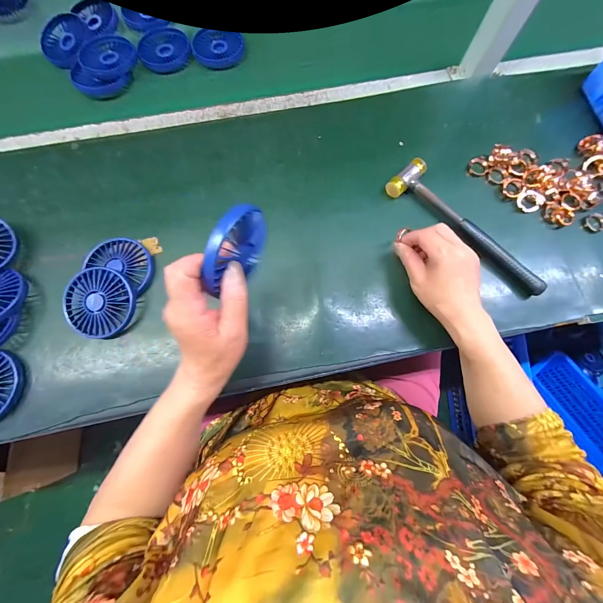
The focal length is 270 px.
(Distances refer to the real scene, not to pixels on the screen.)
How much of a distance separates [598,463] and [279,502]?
44.25 inches

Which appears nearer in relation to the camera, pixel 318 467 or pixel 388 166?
pixel 318 467

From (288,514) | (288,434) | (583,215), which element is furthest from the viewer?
(583,215)

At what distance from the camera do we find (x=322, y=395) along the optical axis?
36.3 cm

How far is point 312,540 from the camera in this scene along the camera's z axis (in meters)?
0.166

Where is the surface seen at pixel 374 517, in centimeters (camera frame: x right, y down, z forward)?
(4.6, 13.8, 17.4)

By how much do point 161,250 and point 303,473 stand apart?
0.329 metres

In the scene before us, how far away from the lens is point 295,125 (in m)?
0.428

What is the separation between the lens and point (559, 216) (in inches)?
14.70

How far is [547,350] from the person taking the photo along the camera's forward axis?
2.752 ft

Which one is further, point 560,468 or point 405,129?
point 405,129

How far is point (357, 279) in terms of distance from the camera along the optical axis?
385 millimetres

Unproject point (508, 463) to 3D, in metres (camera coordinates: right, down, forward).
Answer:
(0.223, 0.174, 0.295)

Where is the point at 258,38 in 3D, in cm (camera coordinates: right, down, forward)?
(-7.7, -46.9, 48.9)

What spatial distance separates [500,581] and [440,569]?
0.028 metres

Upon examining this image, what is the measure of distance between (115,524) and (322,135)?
53.0cm

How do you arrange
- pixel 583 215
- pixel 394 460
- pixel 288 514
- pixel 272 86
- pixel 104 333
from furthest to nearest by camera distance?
pixel 272 86 > pixel 583 215 > pixel 104 333 > pixel 394 460 > pixel 288 514

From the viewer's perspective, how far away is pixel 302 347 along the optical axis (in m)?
0.347

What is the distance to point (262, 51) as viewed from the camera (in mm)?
502

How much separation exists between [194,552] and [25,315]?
0.368m

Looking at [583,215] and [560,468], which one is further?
[583,215]

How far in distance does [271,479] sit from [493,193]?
1.509 feet

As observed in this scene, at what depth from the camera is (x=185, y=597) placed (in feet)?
0.513
